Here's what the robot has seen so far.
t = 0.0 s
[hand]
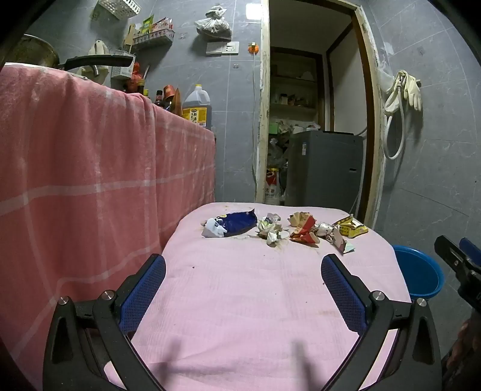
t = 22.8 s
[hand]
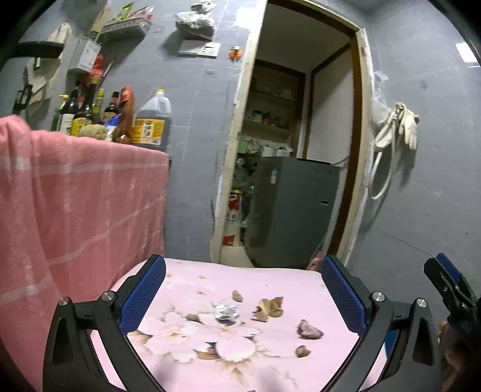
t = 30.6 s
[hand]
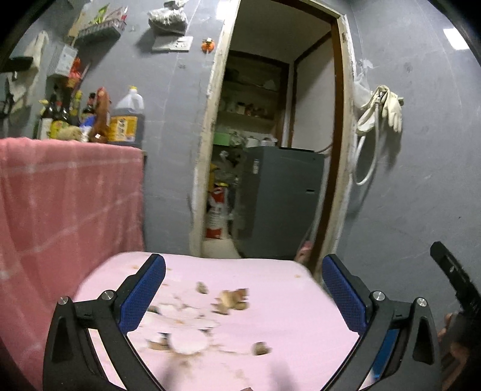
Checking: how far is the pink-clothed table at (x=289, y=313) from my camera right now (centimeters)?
25.9 cm
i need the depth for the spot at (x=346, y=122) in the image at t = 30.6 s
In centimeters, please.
80.9 cm
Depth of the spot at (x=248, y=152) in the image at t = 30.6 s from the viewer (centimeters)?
139.3 cm
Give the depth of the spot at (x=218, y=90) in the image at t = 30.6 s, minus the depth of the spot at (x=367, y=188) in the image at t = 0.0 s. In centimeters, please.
-30.3 cm
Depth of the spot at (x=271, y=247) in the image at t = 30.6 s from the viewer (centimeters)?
127.8 cm
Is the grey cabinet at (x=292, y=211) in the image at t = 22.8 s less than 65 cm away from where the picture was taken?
no
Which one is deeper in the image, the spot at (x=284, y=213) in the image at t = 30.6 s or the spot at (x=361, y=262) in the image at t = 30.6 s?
the spot at (x=284, y=213) in the image at t = 30.6 s
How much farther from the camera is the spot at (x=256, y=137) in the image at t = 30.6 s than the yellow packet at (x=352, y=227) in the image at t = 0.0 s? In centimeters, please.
167.4 cm
